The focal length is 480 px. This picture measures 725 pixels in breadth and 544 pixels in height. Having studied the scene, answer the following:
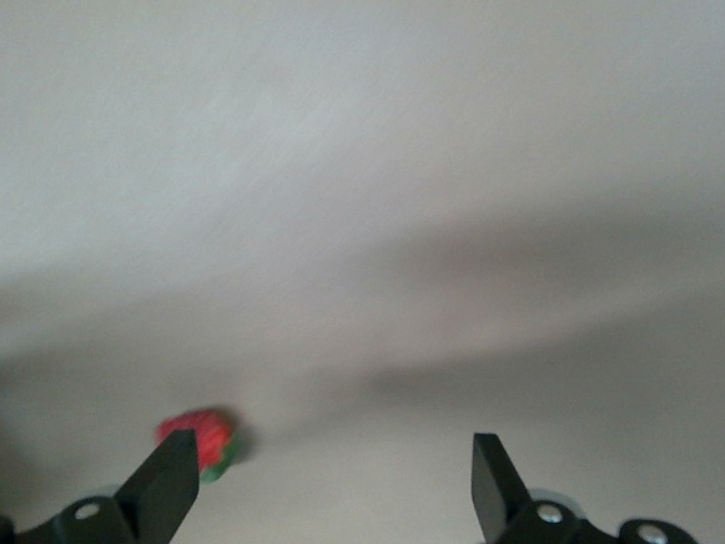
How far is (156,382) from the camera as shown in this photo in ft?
0.844

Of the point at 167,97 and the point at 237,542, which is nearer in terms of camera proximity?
the point at 167,97

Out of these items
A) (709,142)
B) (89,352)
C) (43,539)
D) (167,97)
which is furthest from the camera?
(89,352)

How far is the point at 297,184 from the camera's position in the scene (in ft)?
0.747

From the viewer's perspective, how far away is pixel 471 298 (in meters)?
0.227

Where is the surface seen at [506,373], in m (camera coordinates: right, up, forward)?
(0.069, -0.049, 0.232)

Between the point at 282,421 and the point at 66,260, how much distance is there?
5.49 inches

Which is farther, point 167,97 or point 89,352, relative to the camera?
point 89,352

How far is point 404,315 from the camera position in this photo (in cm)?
23.3

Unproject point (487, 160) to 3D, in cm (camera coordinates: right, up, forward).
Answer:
(5.6, 5.0, 21.5)

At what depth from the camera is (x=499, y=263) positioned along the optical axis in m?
0.223

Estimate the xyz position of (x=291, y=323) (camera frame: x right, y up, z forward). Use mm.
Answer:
(-35, -26, 241)

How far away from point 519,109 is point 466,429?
15.4 centimetres

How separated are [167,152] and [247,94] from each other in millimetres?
49

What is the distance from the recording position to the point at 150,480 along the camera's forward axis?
0.397ft

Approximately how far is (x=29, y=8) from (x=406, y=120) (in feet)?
0.610

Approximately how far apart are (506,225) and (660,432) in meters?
0.126

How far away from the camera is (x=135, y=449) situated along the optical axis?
0.267m

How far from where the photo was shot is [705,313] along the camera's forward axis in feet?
0.706

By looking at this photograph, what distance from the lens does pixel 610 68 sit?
201mm

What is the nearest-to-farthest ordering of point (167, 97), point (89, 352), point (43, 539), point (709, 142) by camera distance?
point (43, 539)
point (709, 142)
point (167, 97)
point (89, 352)

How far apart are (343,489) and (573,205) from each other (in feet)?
0.601

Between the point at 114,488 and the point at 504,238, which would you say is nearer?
the point at 504,238
